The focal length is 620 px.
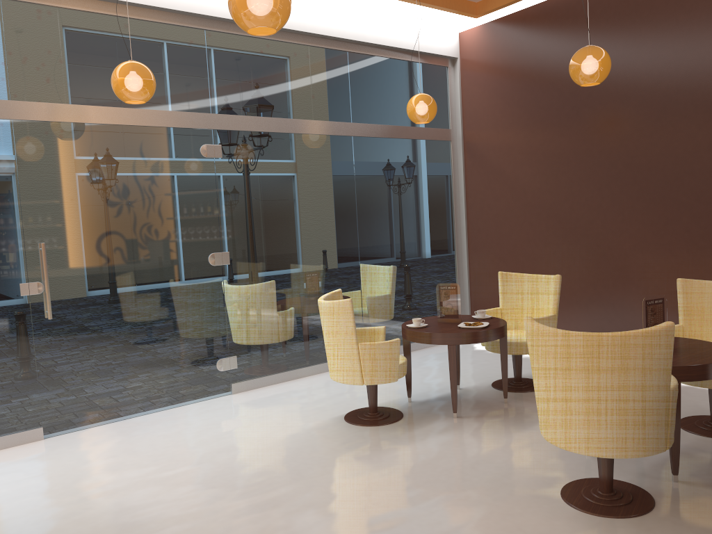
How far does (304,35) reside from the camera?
20.6 ft

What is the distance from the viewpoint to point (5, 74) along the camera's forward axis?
4.66 meters

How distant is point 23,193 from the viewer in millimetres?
4753

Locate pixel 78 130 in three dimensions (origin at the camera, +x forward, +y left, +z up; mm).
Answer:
(4985, 2246, 1105)

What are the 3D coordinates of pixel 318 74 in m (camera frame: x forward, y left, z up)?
(6.41, 0.39, 2.00)

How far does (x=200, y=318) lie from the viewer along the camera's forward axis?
5671 mm

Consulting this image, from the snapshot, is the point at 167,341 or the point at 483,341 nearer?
the point at 483,341

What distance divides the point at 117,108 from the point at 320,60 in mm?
2212

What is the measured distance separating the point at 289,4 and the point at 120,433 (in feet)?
11.9

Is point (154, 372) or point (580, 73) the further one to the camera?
point (154, 372)

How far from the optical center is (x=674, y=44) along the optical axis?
18.0 ft

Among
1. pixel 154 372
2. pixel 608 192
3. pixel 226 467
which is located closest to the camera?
pixel 226 467

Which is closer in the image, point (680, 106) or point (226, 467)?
point (226, 467)

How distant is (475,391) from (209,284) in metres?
2.62

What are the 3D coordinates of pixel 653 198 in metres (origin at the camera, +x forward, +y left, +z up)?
(5.79, -2.79, 0.64)

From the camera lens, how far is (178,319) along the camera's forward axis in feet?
18.2

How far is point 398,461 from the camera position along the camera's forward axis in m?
4.04

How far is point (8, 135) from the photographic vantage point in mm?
4685

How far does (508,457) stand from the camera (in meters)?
3.99

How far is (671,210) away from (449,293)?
7.45ft

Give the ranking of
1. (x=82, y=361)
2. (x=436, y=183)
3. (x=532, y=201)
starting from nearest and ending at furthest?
(x=82, y=361) < (x=532, y=201) < (x=436, y=183)

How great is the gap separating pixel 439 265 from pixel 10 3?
5.05 m

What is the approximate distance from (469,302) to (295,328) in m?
2.54
